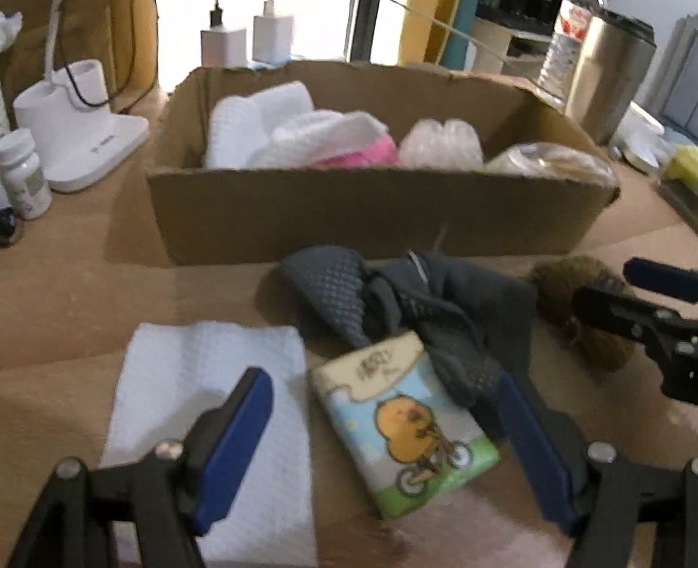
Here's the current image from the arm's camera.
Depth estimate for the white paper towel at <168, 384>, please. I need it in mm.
145 mm
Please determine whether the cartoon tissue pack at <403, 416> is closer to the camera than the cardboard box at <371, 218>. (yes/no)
Yes
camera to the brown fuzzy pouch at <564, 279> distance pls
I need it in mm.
178 mm
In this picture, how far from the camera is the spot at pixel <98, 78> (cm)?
23.6 cm
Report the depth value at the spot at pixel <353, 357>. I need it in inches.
5.6 in
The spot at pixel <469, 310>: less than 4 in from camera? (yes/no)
No
